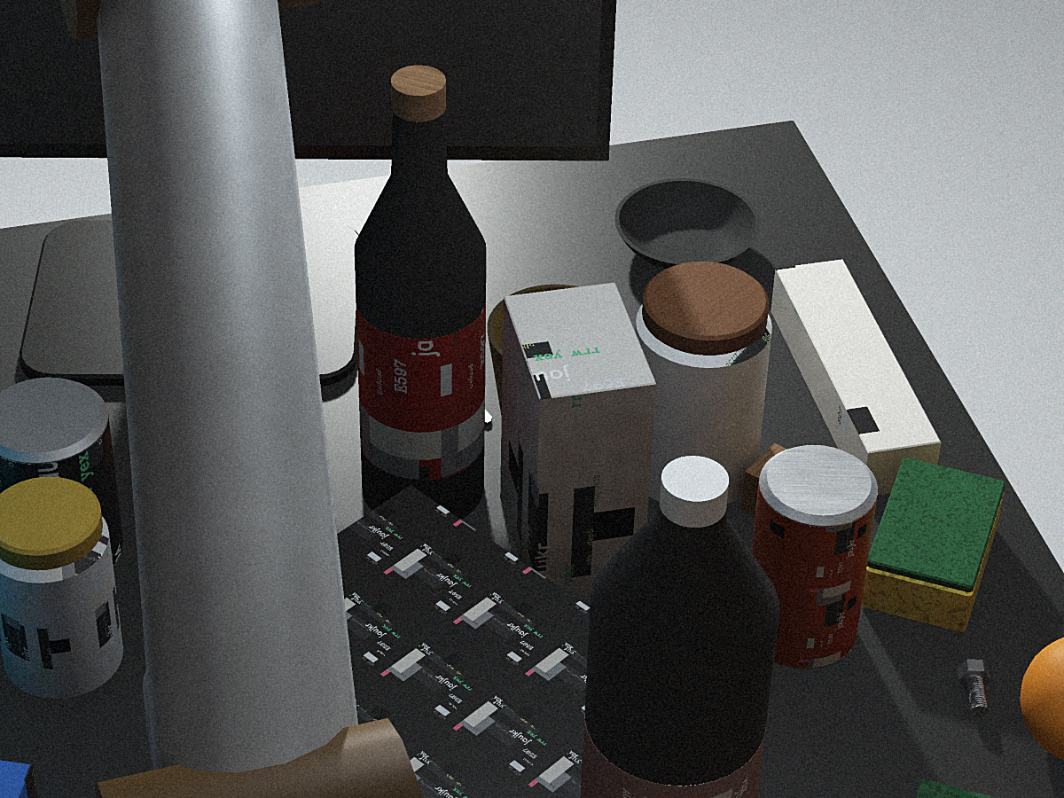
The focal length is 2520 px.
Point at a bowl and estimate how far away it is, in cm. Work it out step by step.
Pixel: (686, 222)
Endpoints: (616, 227), (758, 217)
Apparent span = √((758 - 616)² + (227 - 217)²) = 142 px
Physical span ≈ 9.9 cm
Distance = focal length · physical span / apparent span = 2520 · 9.9 / 142 = 175.7 cm
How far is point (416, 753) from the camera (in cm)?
133.5
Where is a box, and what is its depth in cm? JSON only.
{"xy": [574, 431], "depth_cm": 141.2}
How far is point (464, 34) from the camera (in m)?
1.560
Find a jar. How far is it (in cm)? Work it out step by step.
Pixel: (57, 590)
Endpoints: (41, 477), (68, 697)
Apparent span = √((68 - 41)² + (697 - 477)²) = 222 px
Physical span ≈ 12.8 cm
Distance = focal length · physical span / apparent span = 2520 · 12.8 / 222 = 145.3 cm
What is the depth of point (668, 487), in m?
1.116
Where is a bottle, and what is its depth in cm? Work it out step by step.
Pixel: (421, 316)
Endpoints: (355, 292), (485, 292)
Apparent span = 485 - 355 = 130 px
Physical span ≈ 7.4 cm
Distance = focal length · physical span / apparent span = 2520 · 7.4 / 130 = 143.4 cm
